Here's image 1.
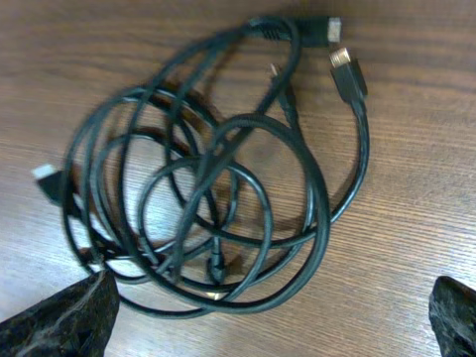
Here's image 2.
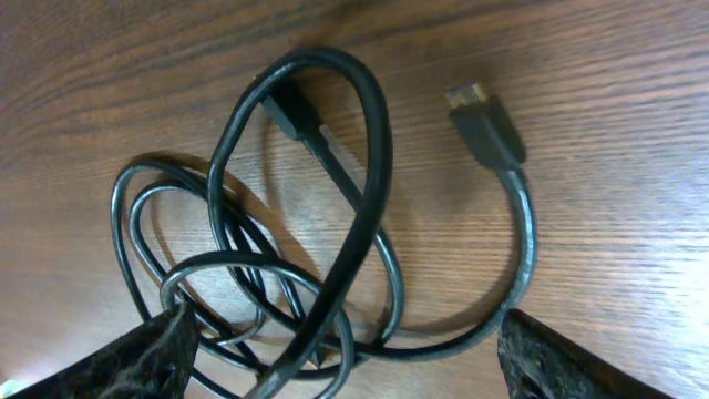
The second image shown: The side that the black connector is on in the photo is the right.
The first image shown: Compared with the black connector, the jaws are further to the left in the image.
